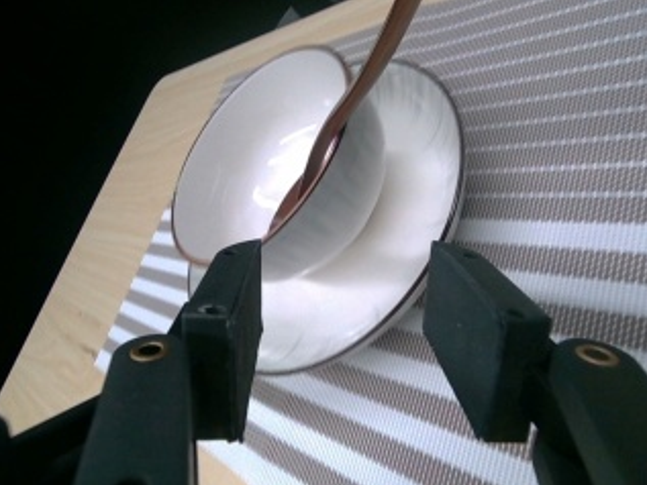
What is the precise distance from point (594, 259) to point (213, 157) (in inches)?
7.33

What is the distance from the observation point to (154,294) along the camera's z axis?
0.357m

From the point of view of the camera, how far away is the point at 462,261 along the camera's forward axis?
3.57 inches

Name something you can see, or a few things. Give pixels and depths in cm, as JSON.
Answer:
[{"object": "bowl", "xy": [268, 162], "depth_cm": 24.8}]

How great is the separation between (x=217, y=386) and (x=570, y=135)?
18.5 centimetres

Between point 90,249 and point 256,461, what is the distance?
366 millimetres

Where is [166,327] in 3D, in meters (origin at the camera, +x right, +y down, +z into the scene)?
(-0.118, 0.063, 0.326)

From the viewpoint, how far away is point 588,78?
0.199 metres

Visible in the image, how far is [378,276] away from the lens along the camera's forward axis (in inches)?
8.46

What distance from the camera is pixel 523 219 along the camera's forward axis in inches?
7.50

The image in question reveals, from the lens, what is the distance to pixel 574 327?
0.161 metres

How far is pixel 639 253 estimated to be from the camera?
15.9cm

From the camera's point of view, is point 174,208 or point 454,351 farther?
point 174,208

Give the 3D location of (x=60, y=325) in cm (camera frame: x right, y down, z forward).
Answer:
(-28.2, 8.8, 45.8)

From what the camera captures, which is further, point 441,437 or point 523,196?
point 523,196

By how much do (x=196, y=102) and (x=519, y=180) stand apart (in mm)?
372

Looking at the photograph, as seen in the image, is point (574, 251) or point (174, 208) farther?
point (174, 208)

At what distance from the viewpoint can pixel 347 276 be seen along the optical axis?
0.746ft
